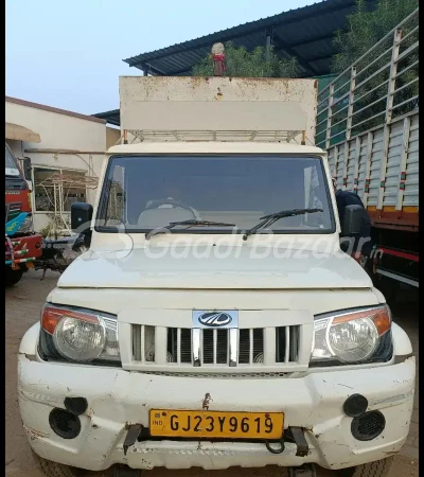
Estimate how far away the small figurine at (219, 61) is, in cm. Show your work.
Edge pixels: (217, 42), (219, 76)
Physical size ≈ 41.0 cm
Size in pixels = √((219 − 217)² + (76 − 42)²) = 34 px
Focal length ≈ 430 px
Distance = focal length × physical size / size in pixels = 430 × 41.0 / 34 = 518.5 cm
